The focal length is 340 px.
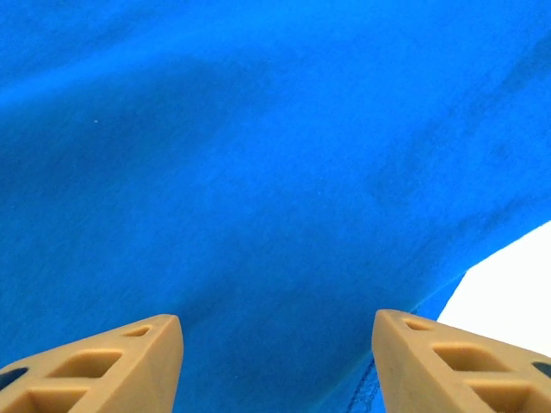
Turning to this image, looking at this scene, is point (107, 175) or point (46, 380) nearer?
point (46, 380)

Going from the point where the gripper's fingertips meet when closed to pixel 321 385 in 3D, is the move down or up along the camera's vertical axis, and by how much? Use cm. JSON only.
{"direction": "down", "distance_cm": 2.9}

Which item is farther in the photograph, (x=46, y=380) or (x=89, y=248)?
(x=89, y=248)

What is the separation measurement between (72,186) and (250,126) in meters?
0.066

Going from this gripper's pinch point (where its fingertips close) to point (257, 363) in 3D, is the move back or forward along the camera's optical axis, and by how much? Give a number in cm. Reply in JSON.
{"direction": "forward", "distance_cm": 2.2}

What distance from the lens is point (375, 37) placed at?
0.396ft

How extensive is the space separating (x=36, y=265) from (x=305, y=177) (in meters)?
0.099

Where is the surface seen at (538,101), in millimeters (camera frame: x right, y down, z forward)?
(95, -37, 119)

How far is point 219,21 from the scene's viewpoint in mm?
122

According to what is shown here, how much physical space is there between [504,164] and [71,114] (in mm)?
153

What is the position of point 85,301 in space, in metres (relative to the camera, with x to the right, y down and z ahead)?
(-0.065, 0.034, 0.117)

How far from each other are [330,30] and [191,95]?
0.055m

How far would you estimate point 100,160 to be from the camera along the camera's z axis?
118 mm

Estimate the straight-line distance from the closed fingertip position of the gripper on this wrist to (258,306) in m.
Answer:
0.023

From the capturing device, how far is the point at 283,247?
0.118 metres

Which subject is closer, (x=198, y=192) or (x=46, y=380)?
(x=46, y=380)

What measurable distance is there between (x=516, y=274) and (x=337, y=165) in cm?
8.0

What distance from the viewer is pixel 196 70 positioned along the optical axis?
4.67 inches

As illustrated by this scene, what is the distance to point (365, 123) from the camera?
11.9cm

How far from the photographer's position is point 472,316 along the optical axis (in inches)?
4.87

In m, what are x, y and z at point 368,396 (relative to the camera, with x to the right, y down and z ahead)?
(0.033, 0.066, 0.114)

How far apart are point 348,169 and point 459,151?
41 millimetres

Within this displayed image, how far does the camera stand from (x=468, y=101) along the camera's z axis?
11.9 cm

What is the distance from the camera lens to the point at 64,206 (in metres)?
0.118

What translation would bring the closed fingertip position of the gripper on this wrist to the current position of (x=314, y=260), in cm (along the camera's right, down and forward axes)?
(1.4, -1.5, 2.4)
